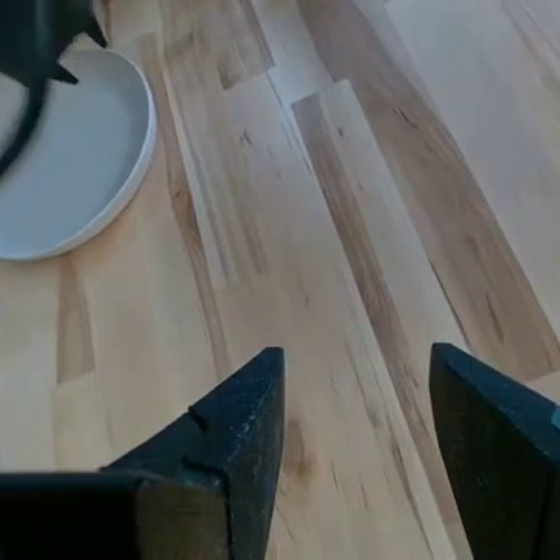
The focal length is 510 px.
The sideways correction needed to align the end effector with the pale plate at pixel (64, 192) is twenty-one centimetres left.
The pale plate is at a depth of forty centimetres.
